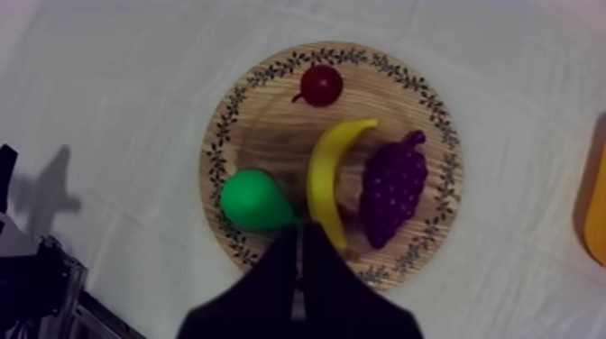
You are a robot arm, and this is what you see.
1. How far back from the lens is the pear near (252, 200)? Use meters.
The range from the camera to the pear near (252, 200) is 0.347 m.
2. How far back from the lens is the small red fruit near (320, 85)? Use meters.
The range from the camera to the small red fruit near (320, 85) is 0.372 m.
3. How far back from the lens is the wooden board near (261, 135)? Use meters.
The range from the camera to the wooden board near (261, 135) is 0.408 m.
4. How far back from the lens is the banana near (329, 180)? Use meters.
The range from the camera to the banana near (329, 180) is 0.364 m.
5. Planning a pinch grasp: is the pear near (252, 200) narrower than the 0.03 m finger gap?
no
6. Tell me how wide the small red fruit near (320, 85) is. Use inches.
From the image, the width of the small red fruit near (320, 85) is estimated at 1.9 in.
